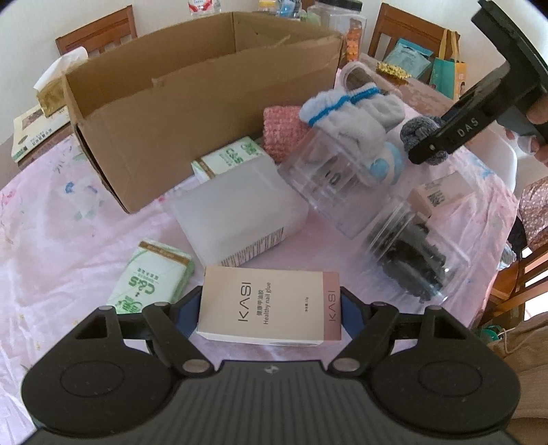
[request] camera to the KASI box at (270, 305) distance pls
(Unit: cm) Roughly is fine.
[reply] 13cm
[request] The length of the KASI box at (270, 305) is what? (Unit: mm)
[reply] 72mm
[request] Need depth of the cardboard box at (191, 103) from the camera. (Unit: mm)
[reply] 174mm
